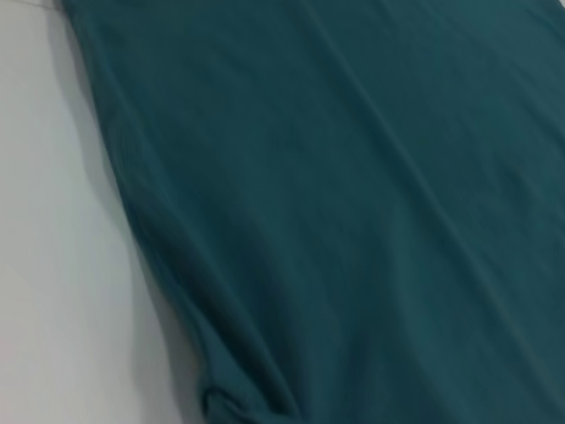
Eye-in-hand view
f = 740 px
1. Pixel (253, 28) vs pixel (413, 249): is the first one farther from the camera?
Yes
2. How far back from the lens is pixel (315, 180)? No need to be exact.
342mm
3. Between pixel (253, 28) and pixel (176, 172), what's the distance? No need to be exact.
155mm
4. How far apart, point to point, are pixel (413, 249) and pixel (78, 394)? No need to be exact.
172mm
5. Assess if pixel (78, 394) is at a larger distance from the camera than pixel (176, 172).
No
6. What's the distance from my viewpoint to pixel (311, 253)? No need to be exact.
301mm
7. For this image, is pixel (281, 342) less than 200mm away from the camera?
No
